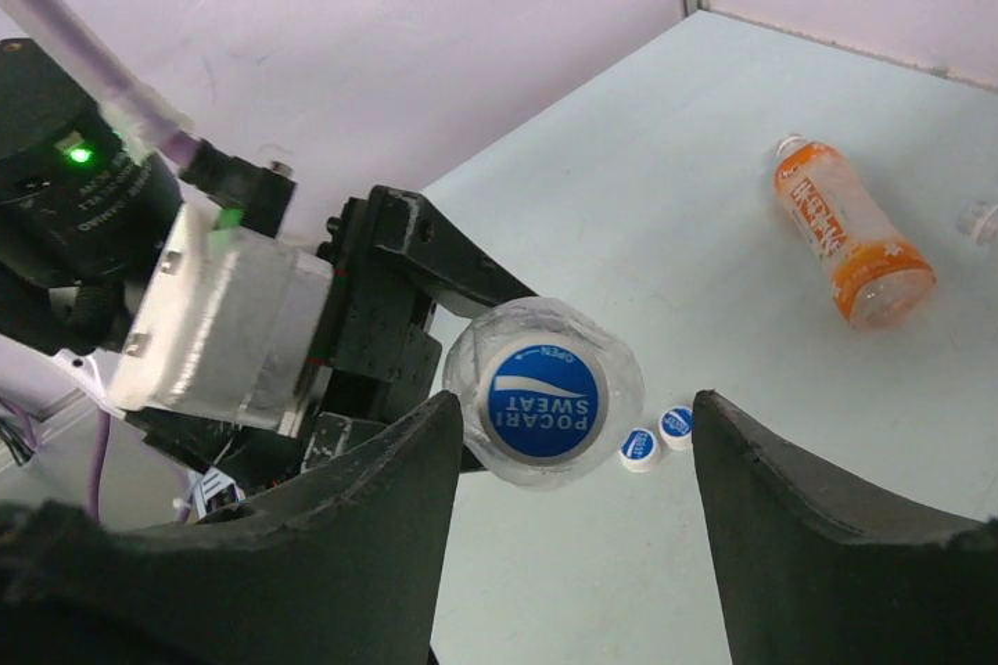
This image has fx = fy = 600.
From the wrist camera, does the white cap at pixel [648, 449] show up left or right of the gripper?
right

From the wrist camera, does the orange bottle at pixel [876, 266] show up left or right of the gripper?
right

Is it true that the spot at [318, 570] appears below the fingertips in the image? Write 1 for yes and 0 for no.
1

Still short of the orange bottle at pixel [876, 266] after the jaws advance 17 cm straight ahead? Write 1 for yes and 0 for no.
1

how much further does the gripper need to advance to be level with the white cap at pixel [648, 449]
about 12.9 cm

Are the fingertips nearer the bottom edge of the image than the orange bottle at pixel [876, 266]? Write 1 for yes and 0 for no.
1

